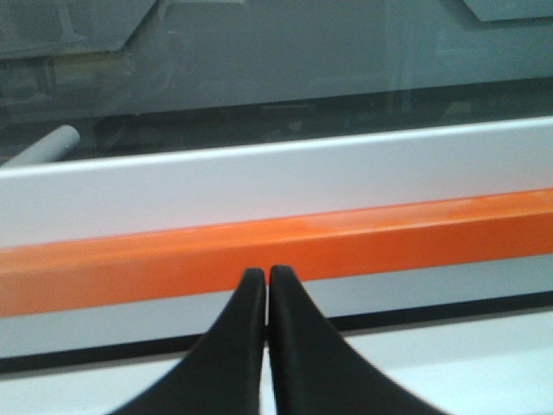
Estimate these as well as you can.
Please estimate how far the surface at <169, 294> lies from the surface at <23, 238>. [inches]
2.8
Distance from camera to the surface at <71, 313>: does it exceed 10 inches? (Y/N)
N
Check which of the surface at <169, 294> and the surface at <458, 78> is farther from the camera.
surface at <458, 78>
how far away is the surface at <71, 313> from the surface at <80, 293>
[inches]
1.1
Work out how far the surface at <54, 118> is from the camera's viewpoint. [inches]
33.7
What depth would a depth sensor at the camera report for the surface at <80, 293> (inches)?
7.1
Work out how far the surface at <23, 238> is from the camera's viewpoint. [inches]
7.5
